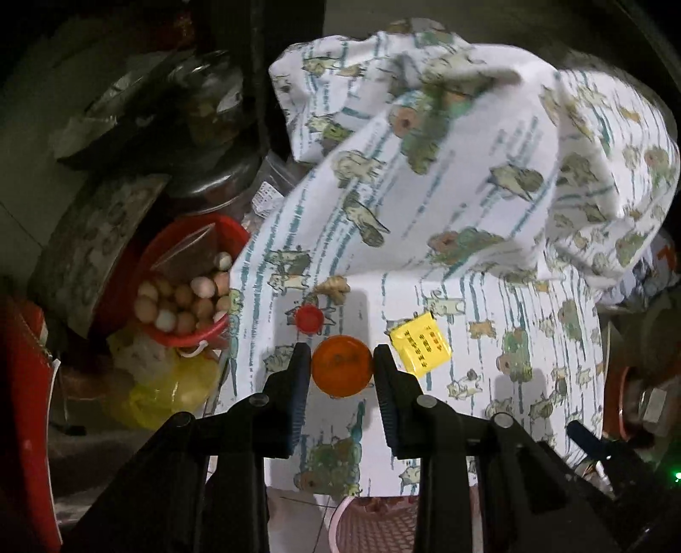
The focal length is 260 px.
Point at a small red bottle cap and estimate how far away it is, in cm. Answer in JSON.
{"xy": [309, 318], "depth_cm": 26.9}
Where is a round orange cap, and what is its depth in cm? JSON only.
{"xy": [341, 365], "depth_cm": 12.0}
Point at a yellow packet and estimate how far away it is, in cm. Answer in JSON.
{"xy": [421, 348], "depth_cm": 26.4}
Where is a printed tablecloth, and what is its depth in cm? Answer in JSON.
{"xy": [489, 238], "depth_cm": 20.1}
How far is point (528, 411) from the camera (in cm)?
23.9
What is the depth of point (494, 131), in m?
0.119
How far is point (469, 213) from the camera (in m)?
0.182
